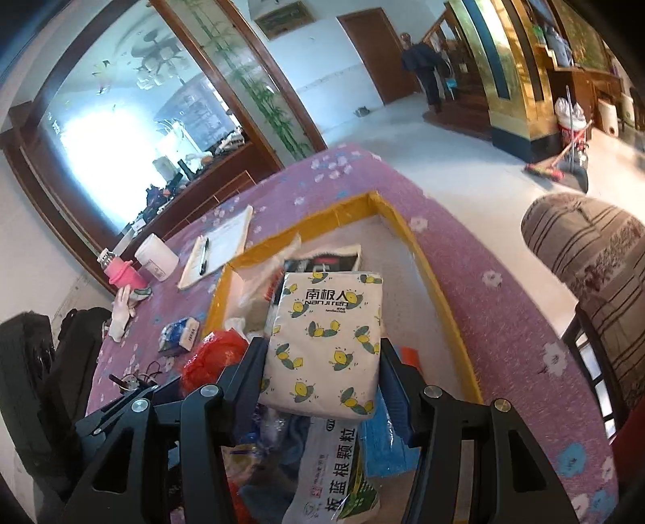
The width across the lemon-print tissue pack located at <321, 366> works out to 2 in.
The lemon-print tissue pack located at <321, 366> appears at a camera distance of 4 in.
